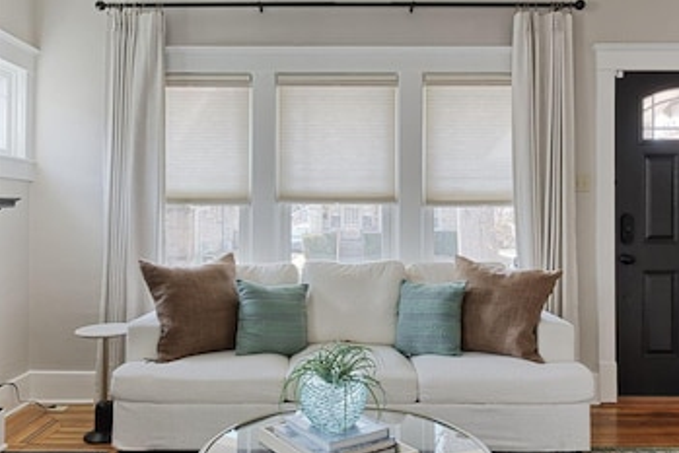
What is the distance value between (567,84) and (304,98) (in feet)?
5.30

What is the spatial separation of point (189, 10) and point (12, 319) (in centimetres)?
216

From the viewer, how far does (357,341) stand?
334 cm

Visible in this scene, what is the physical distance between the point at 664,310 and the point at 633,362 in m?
0.39

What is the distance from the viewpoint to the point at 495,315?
3.14 m

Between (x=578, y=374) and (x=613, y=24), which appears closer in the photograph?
(x=578, y=374)

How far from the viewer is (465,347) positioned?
3202 mm

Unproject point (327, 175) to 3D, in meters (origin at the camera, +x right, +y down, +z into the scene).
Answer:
(-0.07, -0.32, 3.83)

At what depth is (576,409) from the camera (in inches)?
112

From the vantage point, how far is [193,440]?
2.85 metres

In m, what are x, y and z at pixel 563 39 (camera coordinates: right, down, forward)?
(1.37, -1.15, 3.71)

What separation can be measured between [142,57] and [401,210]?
1842 millimetres

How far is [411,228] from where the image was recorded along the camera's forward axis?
3.84 meters

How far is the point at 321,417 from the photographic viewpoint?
196 centimetres

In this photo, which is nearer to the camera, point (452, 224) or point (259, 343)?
point (259, 343)

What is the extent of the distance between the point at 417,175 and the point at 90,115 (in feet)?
6.81

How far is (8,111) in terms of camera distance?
12.1 feet

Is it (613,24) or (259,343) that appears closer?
(259,343)

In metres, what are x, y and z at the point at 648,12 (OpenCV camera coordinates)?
(1.94, -1.35, 3.80)

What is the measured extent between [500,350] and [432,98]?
5.36 ft

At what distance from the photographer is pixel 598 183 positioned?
381cm
